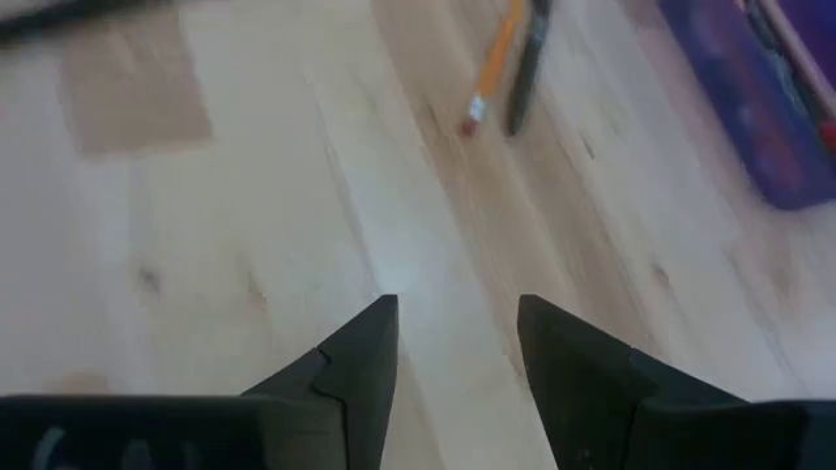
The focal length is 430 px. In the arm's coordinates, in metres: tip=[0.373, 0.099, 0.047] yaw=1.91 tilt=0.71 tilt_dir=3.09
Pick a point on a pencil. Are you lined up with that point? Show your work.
Pencil: pixel (495, 65)
Spot straight below the gripper: (395, 329)
Error right in the picture ~ 0.052 m
Error up in the picture ~ 0.140 m
Picture right, in the arm's axes = (cos(yaw), sin(yaw)) = (cos(1.91), sin(1.91)) = (-0.333, 0.943)
Picture up, in the arm's axes = (-sin(yaw), cos(yaw)) = (-0.943, -0.333)
Move = error right * picture right + error up * picture up = 0.052 * (-0.333, 0.943) + 0.140 * (-0.943, -0.333) = (-0.149, 0.002) m
Goal = tip + move = (0.373, 0.099) + (-0.149, 0.002) = (0.224, 0.101) m
Distance to move = sqrt((-0.149)**2 + 0.002**2) = 0.149 m
Lined up (within 0.02 m)? 0.149 >= 0.02, so no
